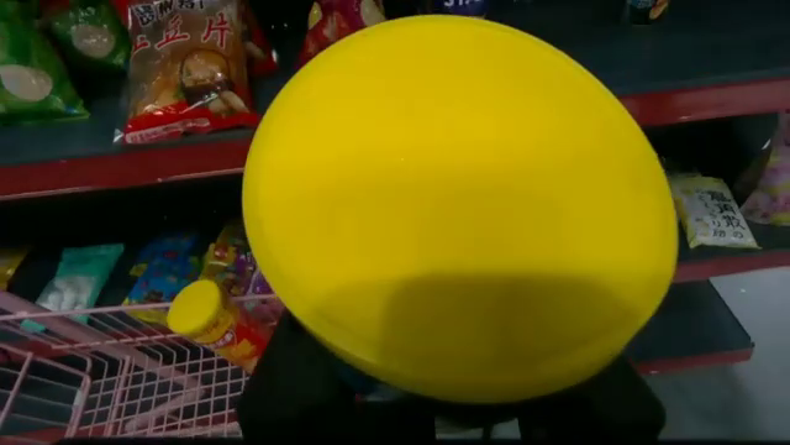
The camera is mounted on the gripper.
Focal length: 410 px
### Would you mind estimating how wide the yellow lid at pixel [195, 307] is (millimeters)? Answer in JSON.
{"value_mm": 67}

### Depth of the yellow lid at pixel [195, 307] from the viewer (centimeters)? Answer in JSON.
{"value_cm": 46.1}

